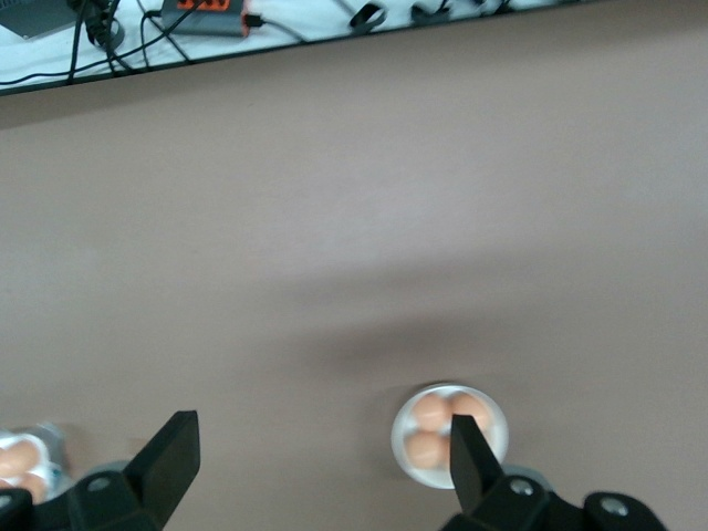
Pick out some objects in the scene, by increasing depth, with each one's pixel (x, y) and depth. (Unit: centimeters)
- brown egg: [431, 413], 47.0 cm
- brown egg: [424, 449], 47.4 cm
- white bowl: [405, 425], 49.7 cm
- clear plastic container: [37, 455], 51.6 cm
- brown egg: [37, 486], 52.0 cm

